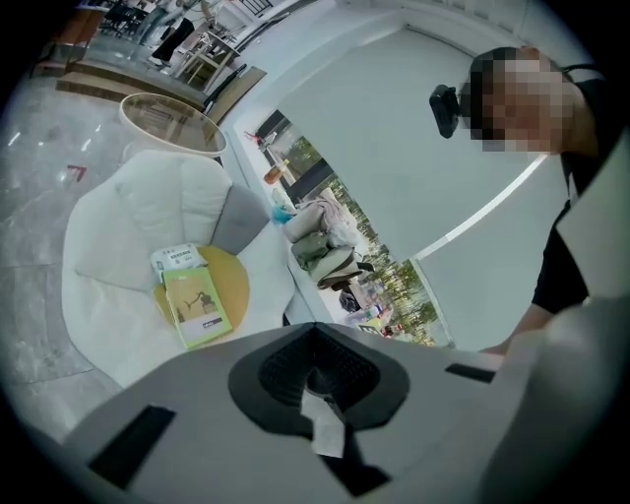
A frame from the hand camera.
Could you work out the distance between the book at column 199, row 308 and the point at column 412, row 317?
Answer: About 154.5 centimeters.
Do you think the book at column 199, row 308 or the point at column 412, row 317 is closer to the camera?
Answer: The book at column 199, row 308.
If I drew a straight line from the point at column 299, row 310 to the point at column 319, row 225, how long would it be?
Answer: About 48.0 centimeters.
